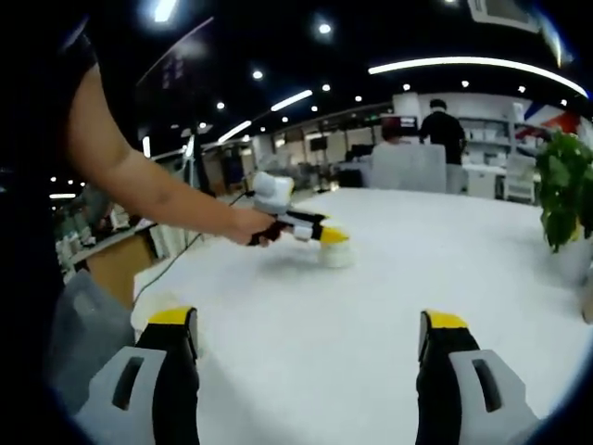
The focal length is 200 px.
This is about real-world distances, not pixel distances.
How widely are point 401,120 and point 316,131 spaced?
3.55m

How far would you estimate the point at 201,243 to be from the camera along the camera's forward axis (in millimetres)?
662

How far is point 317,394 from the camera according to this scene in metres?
0.15

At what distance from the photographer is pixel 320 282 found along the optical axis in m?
0.36

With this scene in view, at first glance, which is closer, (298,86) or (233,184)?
(298,86)

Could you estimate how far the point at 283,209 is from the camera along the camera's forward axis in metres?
0.35

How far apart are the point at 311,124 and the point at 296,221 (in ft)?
19.55

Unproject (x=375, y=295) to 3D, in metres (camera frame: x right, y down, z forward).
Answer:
(0.115, 0.115, 0.297)

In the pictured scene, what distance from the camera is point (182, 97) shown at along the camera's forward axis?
498 mm

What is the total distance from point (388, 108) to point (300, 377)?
6088mm

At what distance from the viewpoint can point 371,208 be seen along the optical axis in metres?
0.76

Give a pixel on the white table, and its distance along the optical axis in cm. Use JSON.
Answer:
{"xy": [390, 306], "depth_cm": 26.5}

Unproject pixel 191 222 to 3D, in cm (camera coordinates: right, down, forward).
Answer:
(-20.0, -0.6, 30.2)

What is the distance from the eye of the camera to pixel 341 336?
0.23m

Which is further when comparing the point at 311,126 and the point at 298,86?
the point at 311,126

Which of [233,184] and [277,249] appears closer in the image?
[277,249]

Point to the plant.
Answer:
(568, 190)

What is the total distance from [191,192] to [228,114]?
5.36 metres

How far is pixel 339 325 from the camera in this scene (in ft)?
0.82
